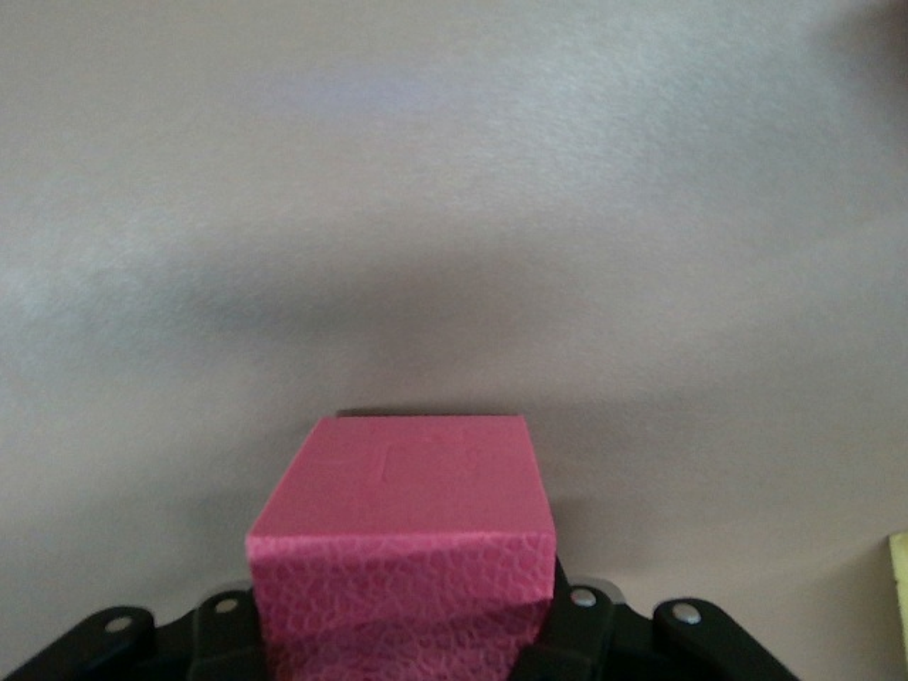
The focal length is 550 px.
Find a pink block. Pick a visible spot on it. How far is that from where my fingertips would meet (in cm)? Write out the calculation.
Where the fingertips would meet: at (421, 542), depth ≈ 16.4 cm
Pink block: at (402, 539), depth ≈ 9.9 cm
Ahead = object depth - fingertip depth = 9.9 - 16.4 = -6.5 cm
Right of the fingertips ≈ 0.1 cm
Down from the fingertips ≈ -2.4 cm
Total distance = sqrt(ahead^2 + right^2 + down^2) = sqrt((-6.5)^2 + 0.1^2 + (-2.4)^2) = 6.9 cm
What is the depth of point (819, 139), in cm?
14.2
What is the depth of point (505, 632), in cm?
10.6
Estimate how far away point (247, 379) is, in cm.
16.2
